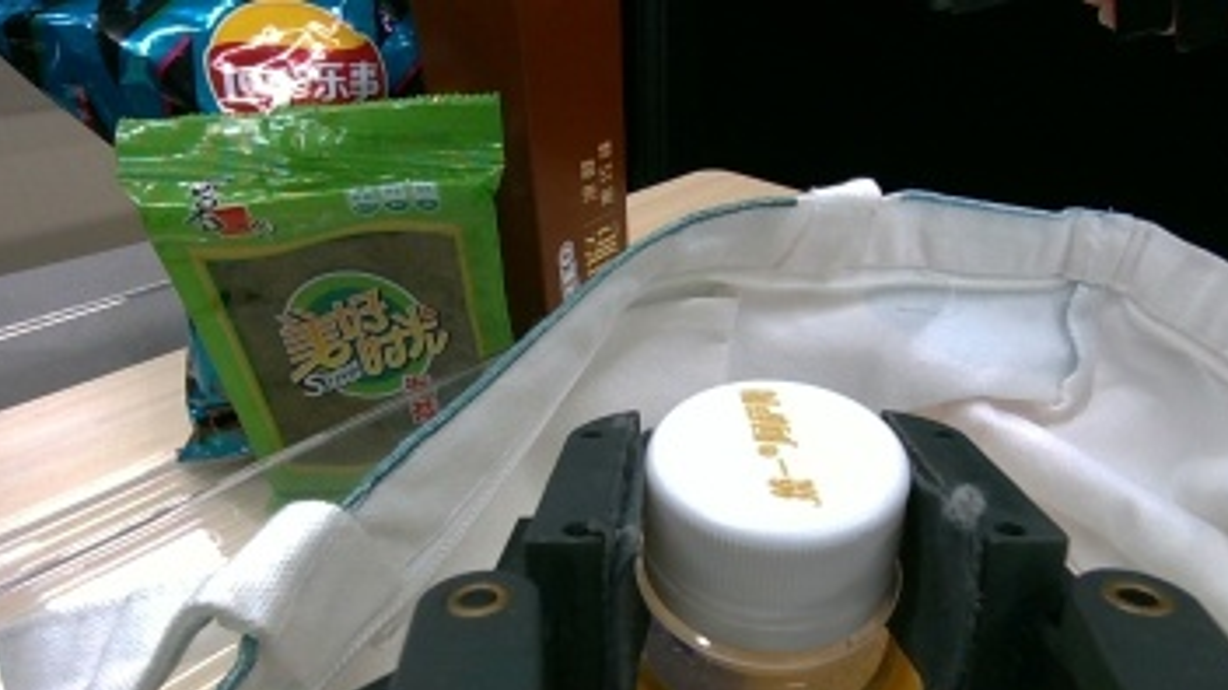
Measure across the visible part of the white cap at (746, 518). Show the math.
Physical span: about 2.7 cm
Opposite edges: (648, 518), (900, 518)
Apparent span = 900 - 648 = 252 px
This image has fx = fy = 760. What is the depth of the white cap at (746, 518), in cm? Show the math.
Distance from the camera = focal length * physical span / apparent span = 760 * 2.7 / 252 = 8.1 cm
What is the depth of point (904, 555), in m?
0.087
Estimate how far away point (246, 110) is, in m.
0.250
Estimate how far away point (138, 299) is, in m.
1.835
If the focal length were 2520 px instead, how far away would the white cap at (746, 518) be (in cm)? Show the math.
Distance from the camera = focal length * physical span / apparent span = 2520 * 2.7 / 252 = 27.0 cm
